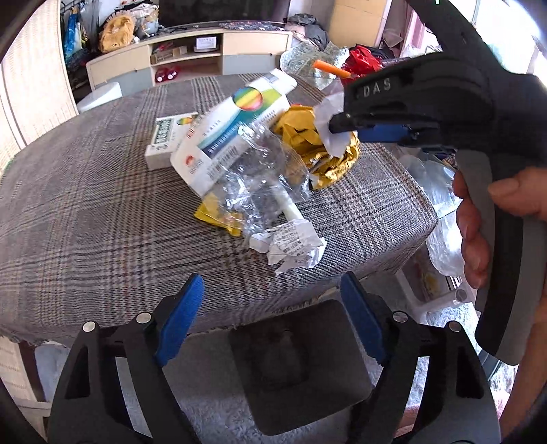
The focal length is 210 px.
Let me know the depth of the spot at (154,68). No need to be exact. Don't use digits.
One thousand twenty-nine millimetres
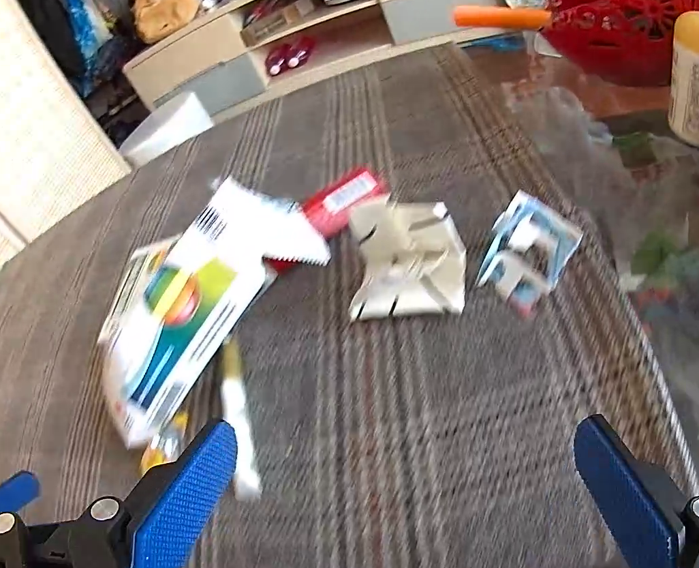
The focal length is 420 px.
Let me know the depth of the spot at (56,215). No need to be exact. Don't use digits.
Nine hundred thirty-three millimetres
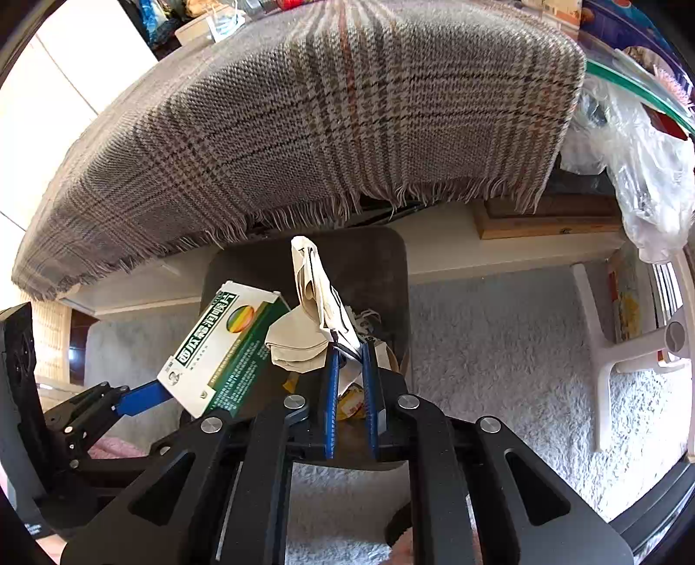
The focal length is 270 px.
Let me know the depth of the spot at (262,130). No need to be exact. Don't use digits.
One hundred thirty-four millimetres
